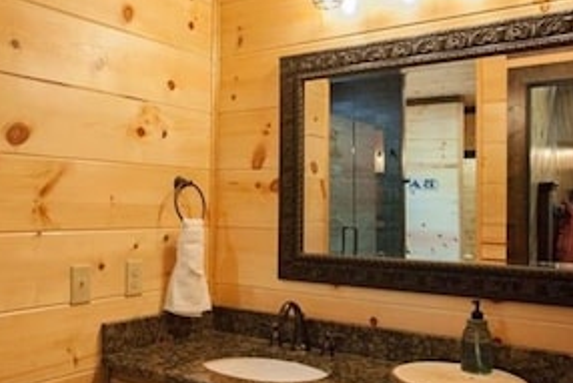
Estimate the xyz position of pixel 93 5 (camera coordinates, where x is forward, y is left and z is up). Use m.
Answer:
(1.74, 0.60, 0.58)

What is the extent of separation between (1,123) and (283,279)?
3.53ft

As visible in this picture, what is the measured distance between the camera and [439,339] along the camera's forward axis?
1772mm

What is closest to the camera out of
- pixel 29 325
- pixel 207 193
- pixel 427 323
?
pixel 29 325

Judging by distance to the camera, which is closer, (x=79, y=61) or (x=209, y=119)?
(x=79, y=61)

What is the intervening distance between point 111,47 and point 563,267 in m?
1.44

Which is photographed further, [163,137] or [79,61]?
[163,137]

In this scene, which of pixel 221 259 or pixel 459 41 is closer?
pixel 459 41

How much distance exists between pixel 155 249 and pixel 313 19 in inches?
37.9

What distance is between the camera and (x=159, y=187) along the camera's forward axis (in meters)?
1.98

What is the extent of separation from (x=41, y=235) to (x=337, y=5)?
1194mm

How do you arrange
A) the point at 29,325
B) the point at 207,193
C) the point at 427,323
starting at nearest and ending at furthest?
the point at 29,325
the point at 427,323
the point at 207,193

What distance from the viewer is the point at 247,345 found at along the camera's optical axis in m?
2.02

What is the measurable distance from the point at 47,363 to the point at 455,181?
1306 millimetres

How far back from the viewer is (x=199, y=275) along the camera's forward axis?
197 cm

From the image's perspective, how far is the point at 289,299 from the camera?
2.05 meters

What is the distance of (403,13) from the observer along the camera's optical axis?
1884mm

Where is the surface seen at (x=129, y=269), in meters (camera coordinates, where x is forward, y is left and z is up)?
(1.86, 0.52, -0.26)

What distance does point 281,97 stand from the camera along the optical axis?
2.09 meters

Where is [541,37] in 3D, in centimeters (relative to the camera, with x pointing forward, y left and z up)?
(168, -67, 41)

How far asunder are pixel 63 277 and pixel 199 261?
490 mm

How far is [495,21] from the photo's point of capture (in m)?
1.75

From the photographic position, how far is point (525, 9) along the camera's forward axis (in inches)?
67.4
